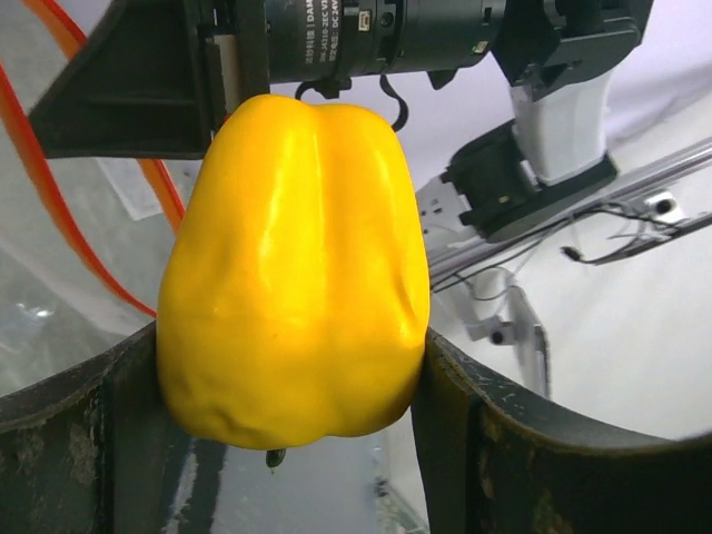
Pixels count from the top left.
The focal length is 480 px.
Depth estimate for point column 640, row 283, please. In cm, please. 106.2 centimetres.
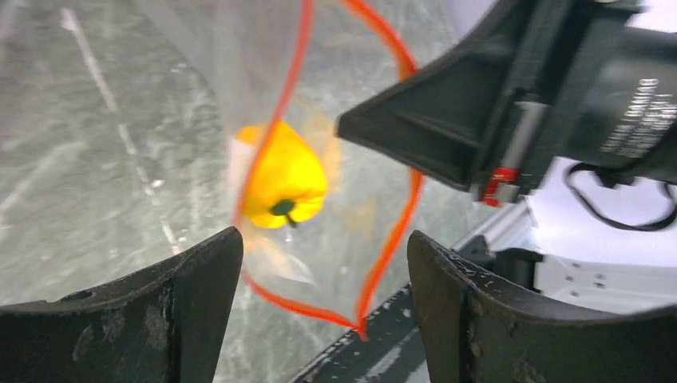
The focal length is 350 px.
Depth estimate for point column 80, row 22, please. In cm, please. 31.6 centimetres.
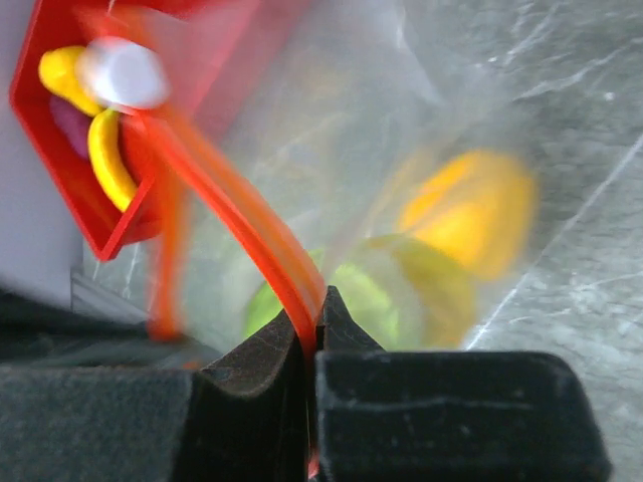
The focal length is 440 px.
Depth estimate for point column 512, row 62, please. In cm, please. 31.4 centimetres.
